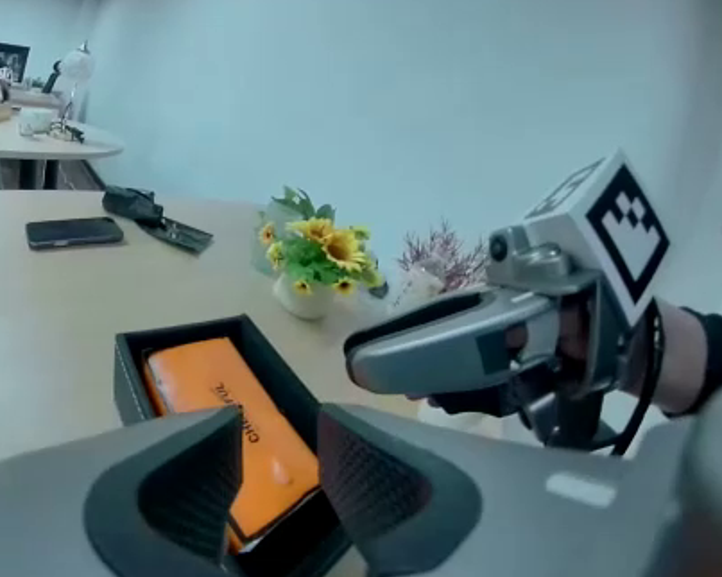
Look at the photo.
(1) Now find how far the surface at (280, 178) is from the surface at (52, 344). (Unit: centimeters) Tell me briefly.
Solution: Close to 106.7 centimeters.
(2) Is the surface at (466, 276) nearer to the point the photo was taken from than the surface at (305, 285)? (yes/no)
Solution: no
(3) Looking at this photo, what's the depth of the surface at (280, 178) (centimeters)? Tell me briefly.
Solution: Estimated at 107.5 centimeters.
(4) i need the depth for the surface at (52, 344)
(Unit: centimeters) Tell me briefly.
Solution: Somewhere near 15.8 centimeters.
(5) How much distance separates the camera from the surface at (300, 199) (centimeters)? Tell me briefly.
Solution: Maybe 71.9 centimeters.
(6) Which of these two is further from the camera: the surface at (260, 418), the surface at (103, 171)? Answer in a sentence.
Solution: It's the surface at (103, 171).
